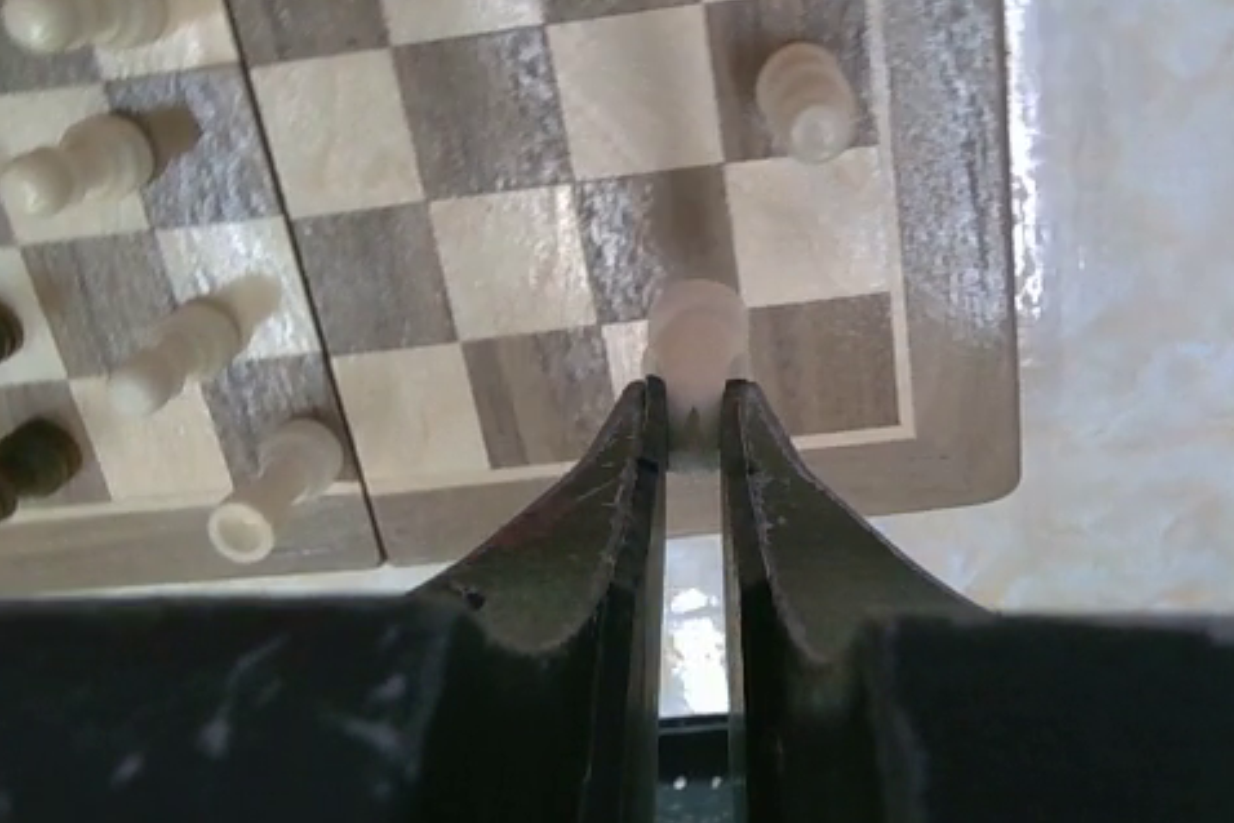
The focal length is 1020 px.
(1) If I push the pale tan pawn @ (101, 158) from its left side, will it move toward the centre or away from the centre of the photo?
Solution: Toward the centre.
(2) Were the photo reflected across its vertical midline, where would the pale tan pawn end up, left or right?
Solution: Right.
